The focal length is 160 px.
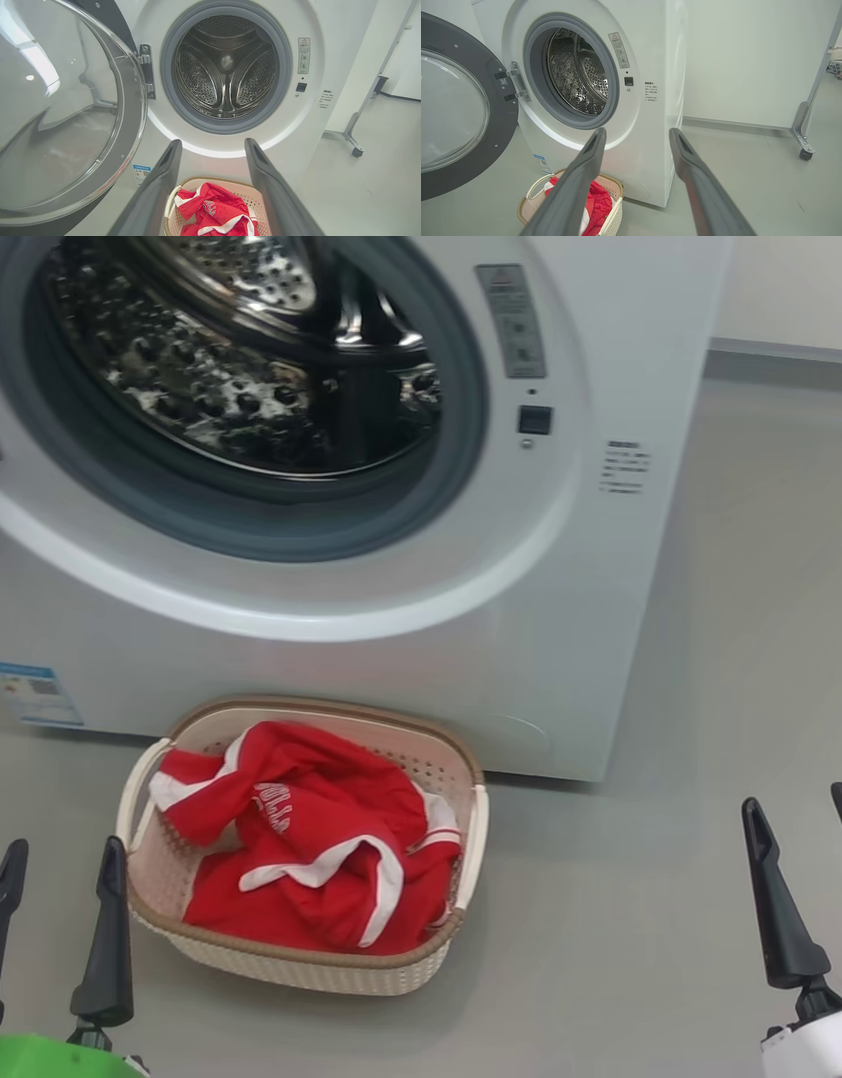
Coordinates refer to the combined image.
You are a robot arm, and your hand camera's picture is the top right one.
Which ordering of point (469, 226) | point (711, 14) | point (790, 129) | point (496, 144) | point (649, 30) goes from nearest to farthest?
1. point (649, 30)
2. point (496, 144)
3. point (469, 226)
4. point (711, 14)
5. point (790, 129)

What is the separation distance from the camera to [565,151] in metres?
0.59

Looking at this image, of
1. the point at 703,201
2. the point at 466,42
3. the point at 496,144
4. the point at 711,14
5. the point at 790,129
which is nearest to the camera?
the point at 703,201

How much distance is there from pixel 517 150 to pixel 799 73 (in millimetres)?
1507

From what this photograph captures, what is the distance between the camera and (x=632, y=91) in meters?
0.40

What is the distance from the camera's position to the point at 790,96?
2.477 feet

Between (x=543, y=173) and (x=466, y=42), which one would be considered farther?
(x=543, y=173)

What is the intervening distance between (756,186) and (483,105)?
3.245 ft

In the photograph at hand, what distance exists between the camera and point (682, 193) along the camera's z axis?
629 mm

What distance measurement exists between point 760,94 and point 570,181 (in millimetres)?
1020

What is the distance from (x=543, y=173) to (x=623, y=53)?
70.7cm

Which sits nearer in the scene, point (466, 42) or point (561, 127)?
point (466, 42)

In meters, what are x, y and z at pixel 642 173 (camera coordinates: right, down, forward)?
(0.033, 0.170, 0.506)

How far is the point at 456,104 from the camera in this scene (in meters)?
0.37

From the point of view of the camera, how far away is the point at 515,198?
655 mm

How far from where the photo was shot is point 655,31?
0.31 metres

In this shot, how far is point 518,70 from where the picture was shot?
1.668ft

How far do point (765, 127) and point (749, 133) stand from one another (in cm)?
9.6

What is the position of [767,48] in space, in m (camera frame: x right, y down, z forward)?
(0.611, -0.319, 0.700)

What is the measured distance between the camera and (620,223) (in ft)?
1.63

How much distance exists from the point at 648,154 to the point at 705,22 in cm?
69.5

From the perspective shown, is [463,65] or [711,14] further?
[711,14]

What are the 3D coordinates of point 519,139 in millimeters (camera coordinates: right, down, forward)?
(-733, 132, 1040)
